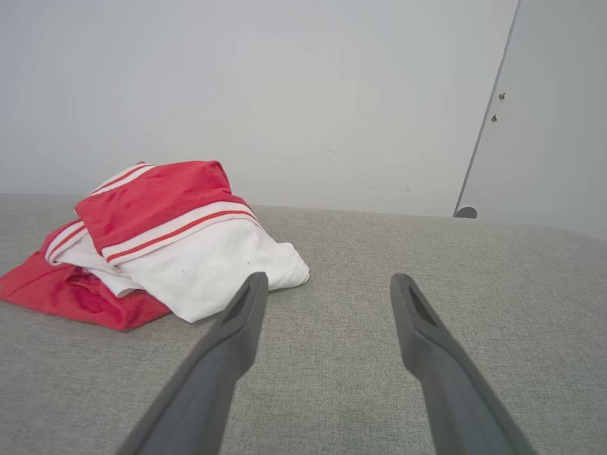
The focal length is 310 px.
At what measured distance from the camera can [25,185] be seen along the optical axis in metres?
0.67

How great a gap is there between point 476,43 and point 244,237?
0.47 m

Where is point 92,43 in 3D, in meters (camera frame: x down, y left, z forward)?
(-0.297, 0.340, 0.511)

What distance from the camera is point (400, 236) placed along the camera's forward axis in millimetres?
356

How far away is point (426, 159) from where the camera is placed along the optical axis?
55.5cm

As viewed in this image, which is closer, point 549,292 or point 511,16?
point 549,292

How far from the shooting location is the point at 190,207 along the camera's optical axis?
0.26 meters

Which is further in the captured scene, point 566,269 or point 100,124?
point 100,124

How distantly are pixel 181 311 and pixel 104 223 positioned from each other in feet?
0.29

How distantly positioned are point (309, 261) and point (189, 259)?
0.11 meters

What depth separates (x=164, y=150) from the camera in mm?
596

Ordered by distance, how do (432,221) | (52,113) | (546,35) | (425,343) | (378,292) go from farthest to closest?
1. (52,113)
2. (546,35)
3. (432,221)
4. (378,292)
5. (425,343)

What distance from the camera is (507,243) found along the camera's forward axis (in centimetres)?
35.2

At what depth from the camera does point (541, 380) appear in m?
0.20

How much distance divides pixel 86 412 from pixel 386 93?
0.53m

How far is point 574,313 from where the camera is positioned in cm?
25.6

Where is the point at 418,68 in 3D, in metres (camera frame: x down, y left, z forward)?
(-0.252, -0.182, 0.482)

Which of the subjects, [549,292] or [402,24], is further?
[402,24]

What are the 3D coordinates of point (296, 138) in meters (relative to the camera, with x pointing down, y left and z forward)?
(-0.158, 0.012, 0.559)

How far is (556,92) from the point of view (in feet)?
1.67

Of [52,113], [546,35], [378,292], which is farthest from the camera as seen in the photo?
[52,113]

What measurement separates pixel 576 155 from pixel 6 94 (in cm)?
106.4

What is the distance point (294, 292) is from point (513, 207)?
584mm
